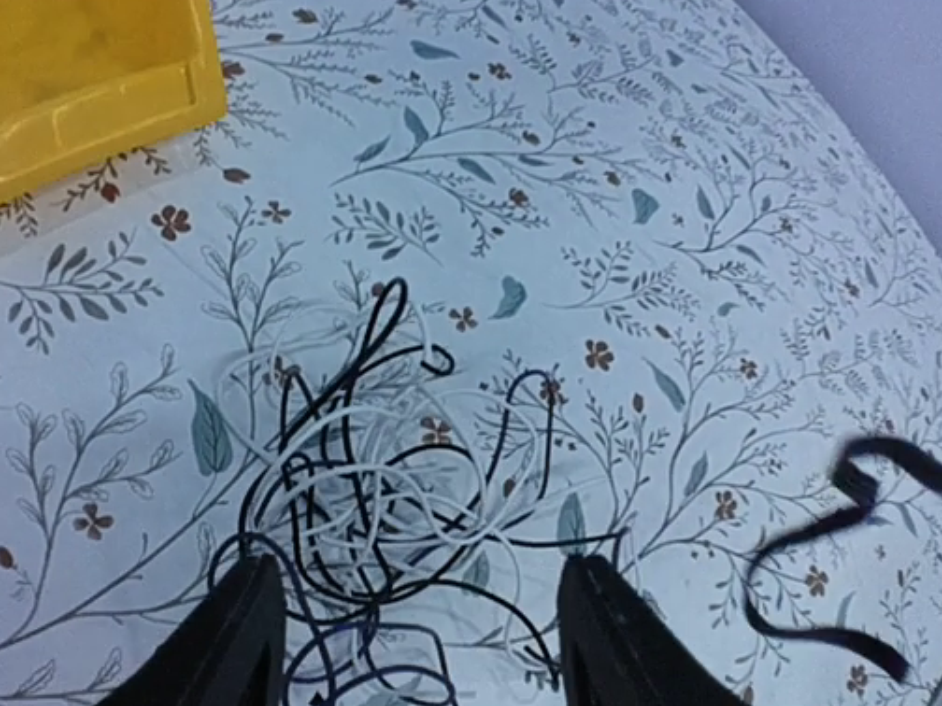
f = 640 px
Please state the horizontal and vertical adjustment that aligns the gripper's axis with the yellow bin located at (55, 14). left by 7.9 in, up by 3.3 in
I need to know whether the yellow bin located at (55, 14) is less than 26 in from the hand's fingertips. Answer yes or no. yes
